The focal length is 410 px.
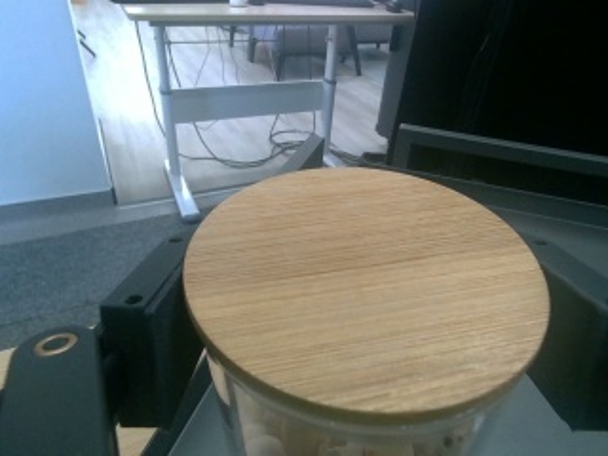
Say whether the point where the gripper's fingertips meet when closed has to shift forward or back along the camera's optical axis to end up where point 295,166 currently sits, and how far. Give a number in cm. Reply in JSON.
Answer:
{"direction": "forward", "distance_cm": 15.5}

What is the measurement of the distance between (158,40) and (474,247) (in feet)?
5.424

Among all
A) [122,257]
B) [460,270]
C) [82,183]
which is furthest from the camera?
[82,183]

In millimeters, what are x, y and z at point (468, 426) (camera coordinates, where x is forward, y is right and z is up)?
(60, 24, -29)

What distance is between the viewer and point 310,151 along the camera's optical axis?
0.290 metres

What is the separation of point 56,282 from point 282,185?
1400 millimetres

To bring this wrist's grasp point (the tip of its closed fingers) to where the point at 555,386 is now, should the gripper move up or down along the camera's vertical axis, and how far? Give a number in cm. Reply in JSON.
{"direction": "down", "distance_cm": 2.4}

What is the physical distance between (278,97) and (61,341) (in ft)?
6.240

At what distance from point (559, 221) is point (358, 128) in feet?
7.511

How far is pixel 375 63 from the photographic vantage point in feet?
12.203

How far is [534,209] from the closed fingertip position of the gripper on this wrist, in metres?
0.287

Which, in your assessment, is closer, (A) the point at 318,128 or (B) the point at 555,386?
(B) the point at 555,386

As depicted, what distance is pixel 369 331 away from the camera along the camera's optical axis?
0.064m

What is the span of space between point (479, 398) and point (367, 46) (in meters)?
4.168

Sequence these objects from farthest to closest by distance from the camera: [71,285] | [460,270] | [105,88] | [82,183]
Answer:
[105,88]
[82,183]
[71,285]
[460,270]

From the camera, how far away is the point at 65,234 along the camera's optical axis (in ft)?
4.790

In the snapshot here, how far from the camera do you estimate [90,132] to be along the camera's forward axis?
1.459m

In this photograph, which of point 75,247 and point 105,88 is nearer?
point 75,247

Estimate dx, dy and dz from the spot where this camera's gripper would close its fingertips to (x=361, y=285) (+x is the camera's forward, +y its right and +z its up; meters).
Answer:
(-0.041, -0.004, -0.004)

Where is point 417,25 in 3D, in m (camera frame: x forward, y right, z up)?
(1.282, 0.358, 0.640)

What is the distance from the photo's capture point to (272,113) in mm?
1905

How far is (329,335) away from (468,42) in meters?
1.536

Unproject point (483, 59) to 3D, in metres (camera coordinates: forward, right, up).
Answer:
(1.342, 0.597, 0.559)

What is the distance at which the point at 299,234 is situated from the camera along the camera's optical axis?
0.082m

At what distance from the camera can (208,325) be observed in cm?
6.5

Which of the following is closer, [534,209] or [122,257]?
[534,209]

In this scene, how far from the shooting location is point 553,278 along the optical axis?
0.076 metres
